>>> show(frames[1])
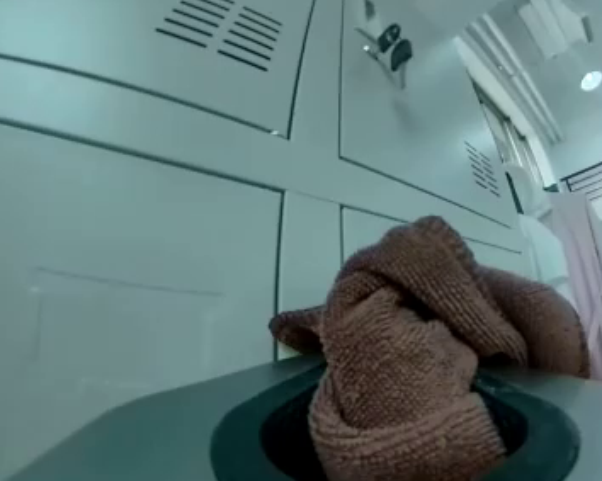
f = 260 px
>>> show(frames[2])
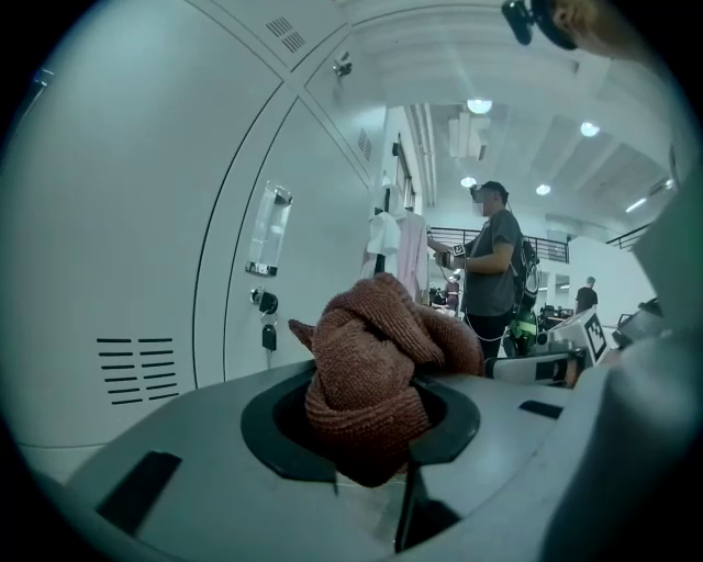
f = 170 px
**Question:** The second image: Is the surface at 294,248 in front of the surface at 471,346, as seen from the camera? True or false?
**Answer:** False.

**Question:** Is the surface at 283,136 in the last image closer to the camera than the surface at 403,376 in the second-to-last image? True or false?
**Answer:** False.

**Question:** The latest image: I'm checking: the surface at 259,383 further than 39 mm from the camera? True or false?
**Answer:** True.

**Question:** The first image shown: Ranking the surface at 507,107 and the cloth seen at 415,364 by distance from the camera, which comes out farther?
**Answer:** The surface at 507,107.

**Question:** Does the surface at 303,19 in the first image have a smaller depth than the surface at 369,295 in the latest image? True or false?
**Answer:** False.

